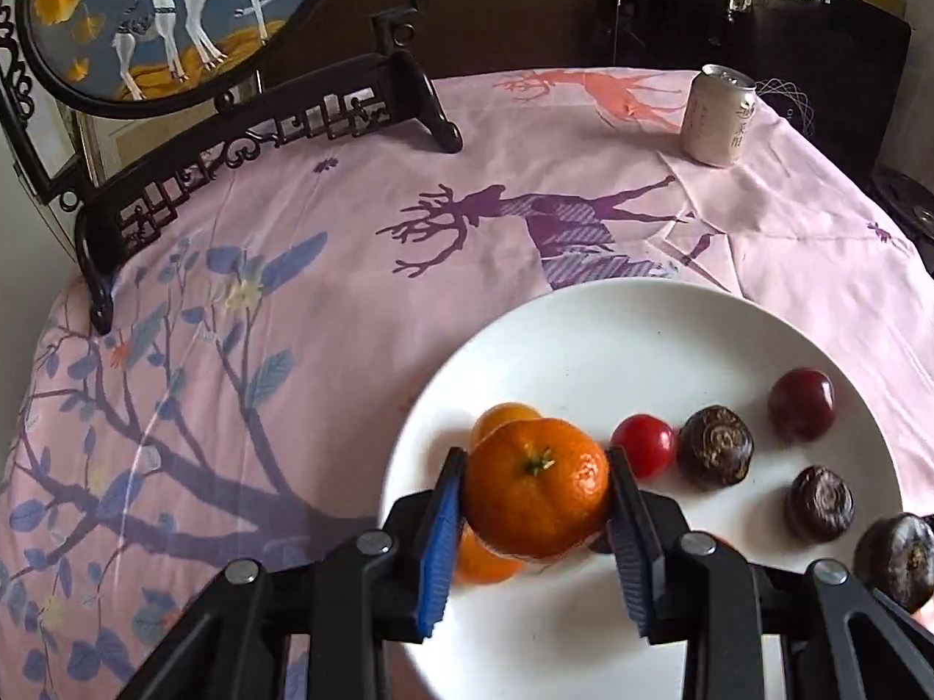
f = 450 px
How wide does the hand have to open to take the mandarin located at [535, 479]?
=> 3.5 cm
distance camera the drink can
=> 33.1 cm
depth from camera for the mandarin located at [535, 479]
=> 10.1 cm
